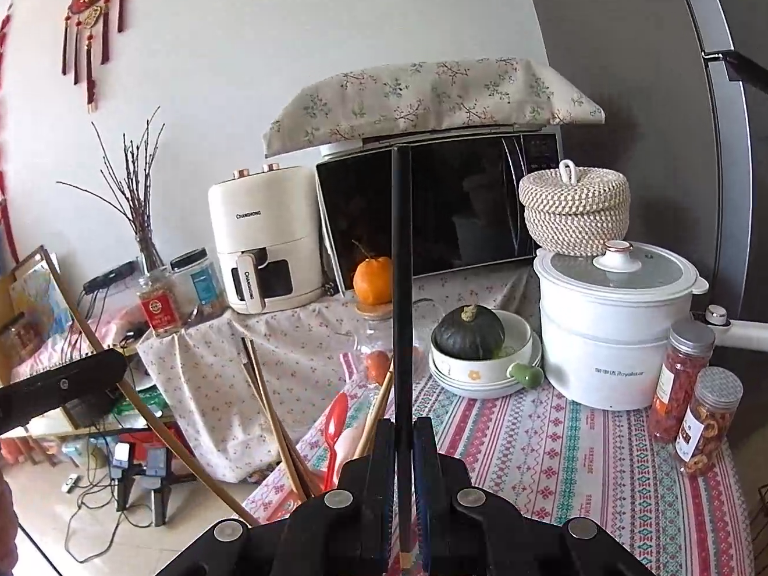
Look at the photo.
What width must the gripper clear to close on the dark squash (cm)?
Around 10 cm, I'd say.
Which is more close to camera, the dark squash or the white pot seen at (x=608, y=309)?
That's the white pot.
